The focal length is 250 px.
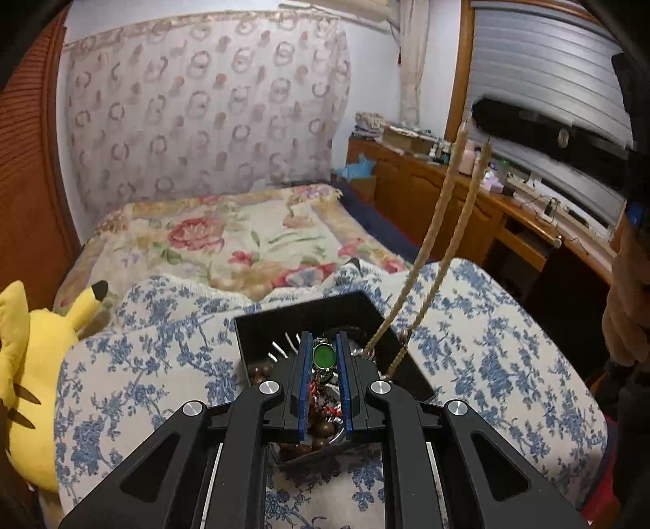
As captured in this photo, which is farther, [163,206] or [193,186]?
[193,186]

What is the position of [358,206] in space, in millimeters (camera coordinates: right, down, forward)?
(173, -360, 1245)

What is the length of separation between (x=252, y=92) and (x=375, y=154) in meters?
1.084

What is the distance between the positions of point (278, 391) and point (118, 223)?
1.236m

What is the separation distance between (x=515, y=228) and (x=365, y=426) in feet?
4.700

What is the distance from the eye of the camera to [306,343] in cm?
10.9

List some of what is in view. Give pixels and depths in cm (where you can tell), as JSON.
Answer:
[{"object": "black tray", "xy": [260, 326], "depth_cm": 21.4}, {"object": "tan beaded necklace", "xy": [440, 211]}, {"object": "green-faced watch", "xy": [324, 356], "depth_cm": 11.0}]

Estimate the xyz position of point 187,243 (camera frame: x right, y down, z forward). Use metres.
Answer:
(-0.530, -0.128, 0.860)

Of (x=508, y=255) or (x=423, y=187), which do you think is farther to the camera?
(x=423, y=187)

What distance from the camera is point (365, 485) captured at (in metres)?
0.150

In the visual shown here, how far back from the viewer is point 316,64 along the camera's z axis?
143.9 cm

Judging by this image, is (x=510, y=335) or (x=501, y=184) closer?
(x=510, y=335)

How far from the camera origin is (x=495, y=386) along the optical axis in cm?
22.4

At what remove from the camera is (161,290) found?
55.9 centimetres

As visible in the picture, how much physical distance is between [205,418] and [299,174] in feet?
7.080

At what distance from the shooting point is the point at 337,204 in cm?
123.1

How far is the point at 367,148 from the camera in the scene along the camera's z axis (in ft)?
6.055

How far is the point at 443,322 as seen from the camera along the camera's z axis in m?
0.300
